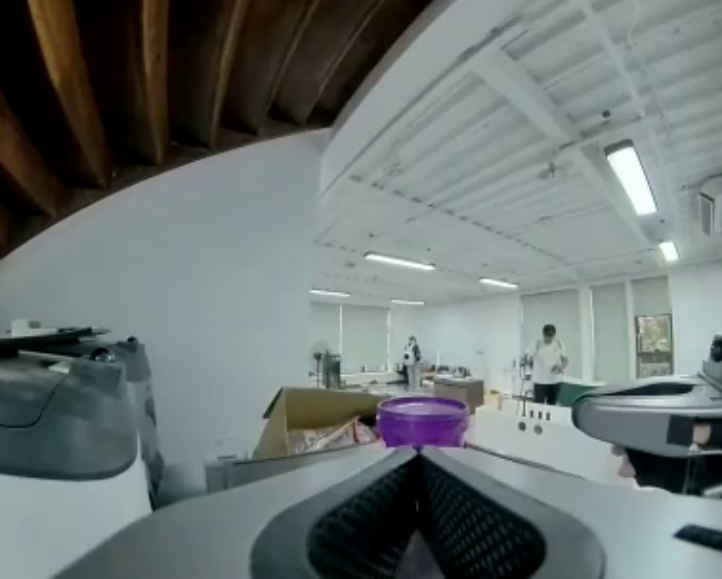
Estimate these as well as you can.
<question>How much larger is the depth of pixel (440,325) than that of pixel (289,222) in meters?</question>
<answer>3.88 m</answer>
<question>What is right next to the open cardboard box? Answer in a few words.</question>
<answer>A purple bucket</answer>
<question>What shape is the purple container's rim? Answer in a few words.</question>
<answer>Round</answer>
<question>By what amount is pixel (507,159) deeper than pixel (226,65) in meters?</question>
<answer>1.16 m</answer>
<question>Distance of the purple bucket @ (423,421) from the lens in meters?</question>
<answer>0.42 m</answer>
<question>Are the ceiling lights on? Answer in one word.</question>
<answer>Yes</answer>
